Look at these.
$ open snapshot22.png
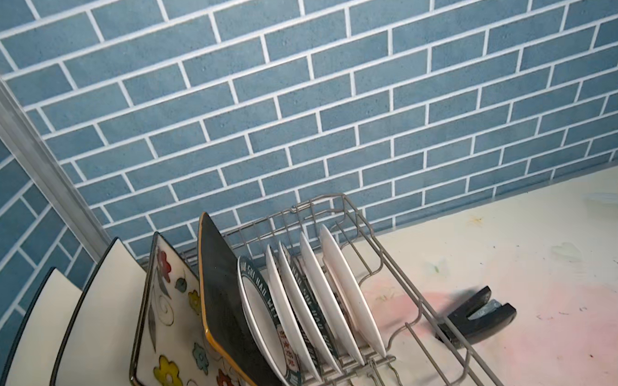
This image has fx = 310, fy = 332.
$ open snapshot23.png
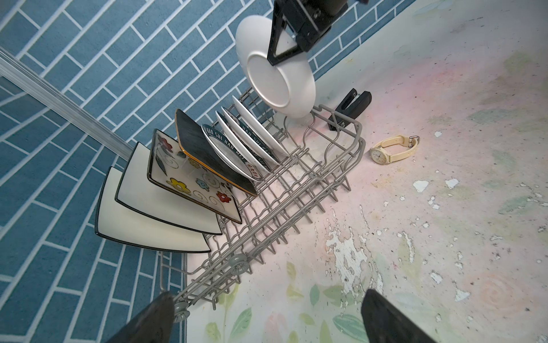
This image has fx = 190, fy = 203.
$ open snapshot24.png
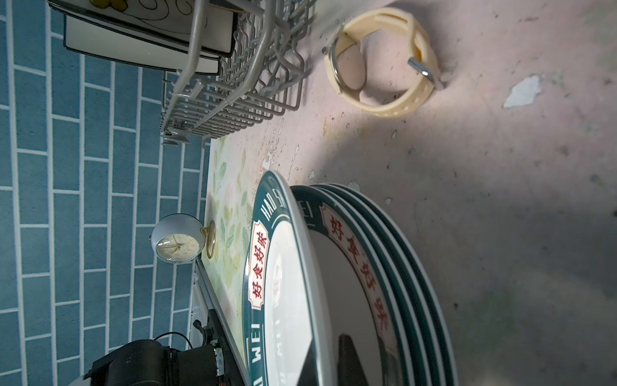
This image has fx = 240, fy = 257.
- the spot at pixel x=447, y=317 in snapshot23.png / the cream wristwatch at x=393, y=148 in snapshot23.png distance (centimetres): 23.9
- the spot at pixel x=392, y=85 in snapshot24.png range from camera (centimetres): 14.1
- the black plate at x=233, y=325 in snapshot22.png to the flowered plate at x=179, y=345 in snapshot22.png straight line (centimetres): 6.6
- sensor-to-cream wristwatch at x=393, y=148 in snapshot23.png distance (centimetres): 34.6
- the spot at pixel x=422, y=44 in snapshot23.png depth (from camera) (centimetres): 44.3
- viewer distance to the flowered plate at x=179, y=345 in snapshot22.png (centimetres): 32.8
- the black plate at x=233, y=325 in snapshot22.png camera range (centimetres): 33.2
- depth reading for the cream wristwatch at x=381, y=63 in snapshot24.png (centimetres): 15.0
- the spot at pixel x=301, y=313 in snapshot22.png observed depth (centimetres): 35.4
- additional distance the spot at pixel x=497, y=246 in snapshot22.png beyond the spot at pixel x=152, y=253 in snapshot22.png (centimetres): 19.0
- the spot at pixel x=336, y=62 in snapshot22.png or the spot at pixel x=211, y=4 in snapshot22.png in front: spot at pixel x=211, y=4 in snapshot22.png
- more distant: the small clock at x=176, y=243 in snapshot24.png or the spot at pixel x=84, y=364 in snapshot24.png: spot at pixel x=84, y=364 in snapshot24.png
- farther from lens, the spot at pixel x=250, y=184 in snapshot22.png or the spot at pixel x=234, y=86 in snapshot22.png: spot at pixel x=250, y=184 in snapshot22.png
